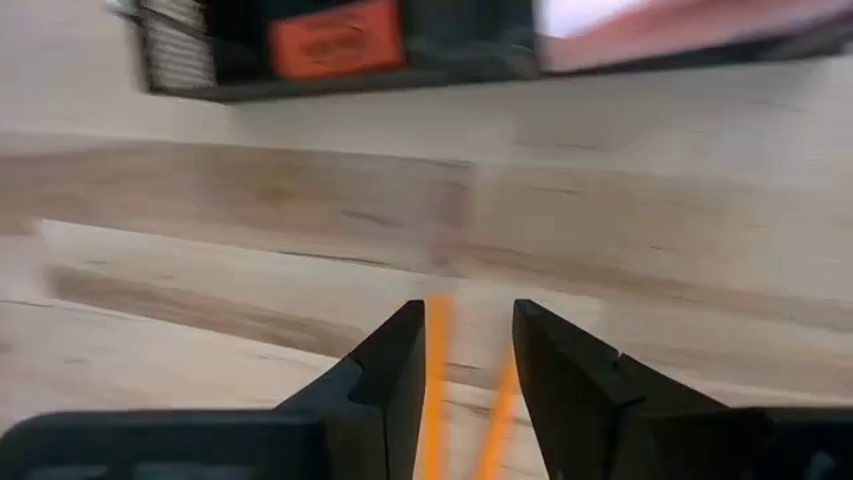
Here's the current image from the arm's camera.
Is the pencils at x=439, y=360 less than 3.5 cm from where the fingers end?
No.

